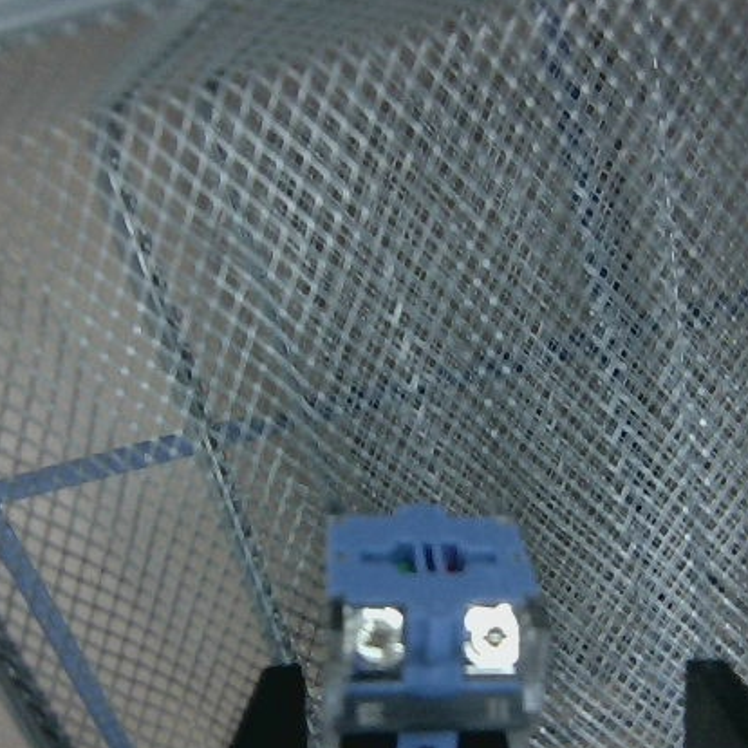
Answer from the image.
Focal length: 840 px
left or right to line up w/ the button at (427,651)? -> I'd say left.
